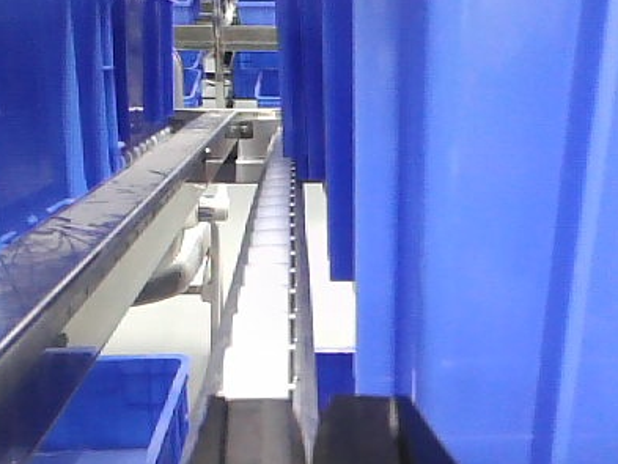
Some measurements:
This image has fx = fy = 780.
**Is the spot at pixel (x=36, y=13) more distant from the camera than 70 cm?**
Nope.

**Give the depth of the spot at pixel (x=521, y=346) relative to the camera. Give it in centimetres.**
18.3 cm.

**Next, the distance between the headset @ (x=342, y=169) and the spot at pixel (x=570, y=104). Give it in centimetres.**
Not in this picture.

**Which of the steel rail @ (x=11, y=329) and the spot at pixel (x=430, y=202) is at the front, depth-wise?**
The spot at pixel (x=430, y=202).

